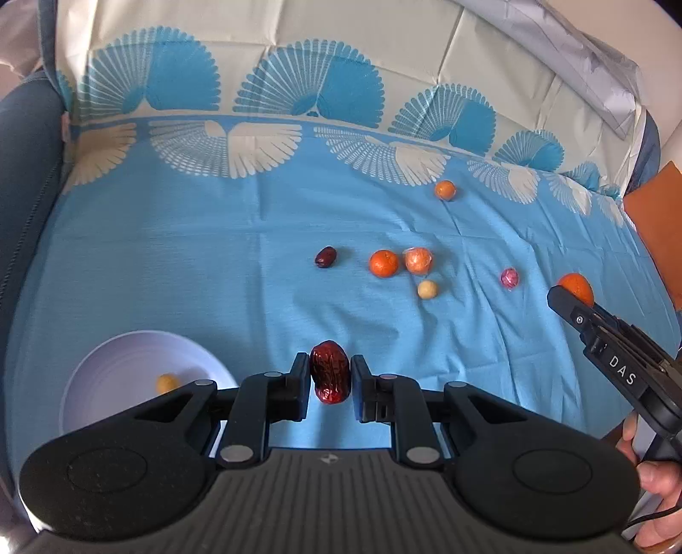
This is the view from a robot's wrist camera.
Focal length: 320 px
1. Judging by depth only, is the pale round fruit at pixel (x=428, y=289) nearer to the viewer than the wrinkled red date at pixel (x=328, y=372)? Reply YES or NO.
NO.
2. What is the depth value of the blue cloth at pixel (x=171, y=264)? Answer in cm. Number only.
35.0
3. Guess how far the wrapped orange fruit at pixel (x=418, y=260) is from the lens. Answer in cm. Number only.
40.8
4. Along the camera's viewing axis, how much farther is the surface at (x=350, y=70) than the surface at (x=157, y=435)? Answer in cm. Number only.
40.4
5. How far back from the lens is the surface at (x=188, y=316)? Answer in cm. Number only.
32.5
